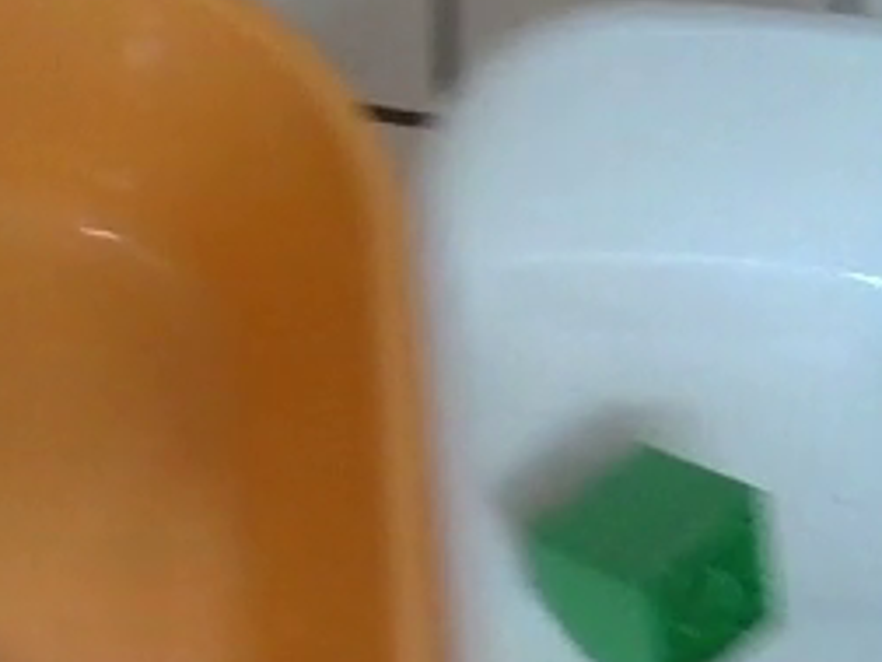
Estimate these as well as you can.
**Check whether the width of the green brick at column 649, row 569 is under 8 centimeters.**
Yes.

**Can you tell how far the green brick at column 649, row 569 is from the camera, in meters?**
Approximately 0.233 meters.

